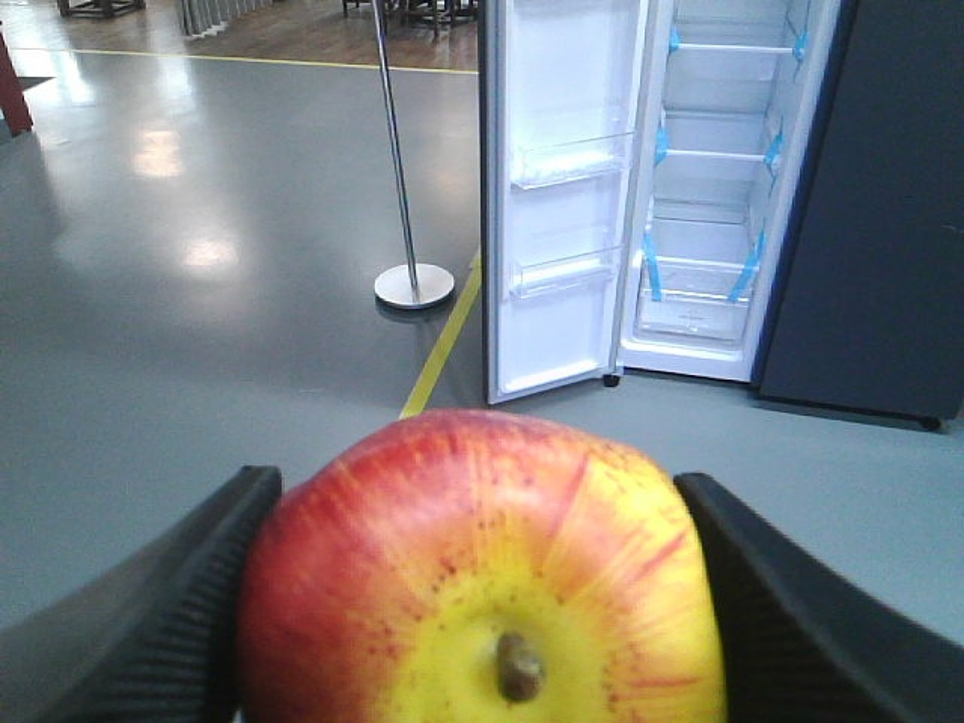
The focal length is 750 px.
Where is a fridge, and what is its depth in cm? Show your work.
Position in the image: (648, 127)
Edge pixels: (484, 201), (793, 201)
Size in pixels = 793 - 484 = 309 px
Actual size ≈ 72.9 cm
Distance = focal length · actual size / size in pixels = 750 · 72.9 / 309 = 176.9 cm
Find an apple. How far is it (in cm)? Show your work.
Position in the image: (484, 565)
Edge pixels: (246, 566), (702, 566)
Size in pixels = 702 - 246 = 456 px
Actual size ≈ 6.0 cm
Distance = focal length · actual size / size in pixels = 750 · 6.0 / 456 = 9.9 cm
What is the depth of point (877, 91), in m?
1.50
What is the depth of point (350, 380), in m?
2.12
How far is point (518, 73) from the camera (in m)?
1.47
